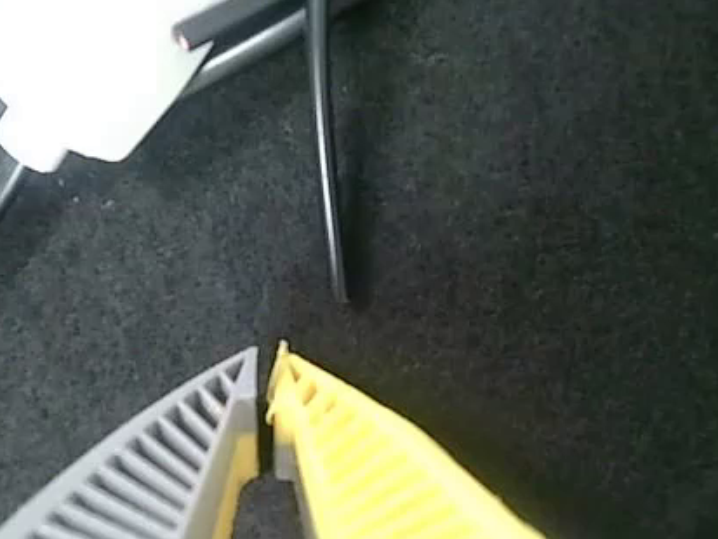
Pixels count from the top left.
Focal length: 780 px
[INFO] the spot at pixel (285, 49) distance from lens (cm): 13
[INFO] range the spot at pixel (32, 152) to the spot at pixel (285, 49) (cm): 4
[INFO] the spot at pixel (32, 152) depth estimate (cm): 12
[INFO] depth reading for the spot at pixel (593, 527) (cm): 12
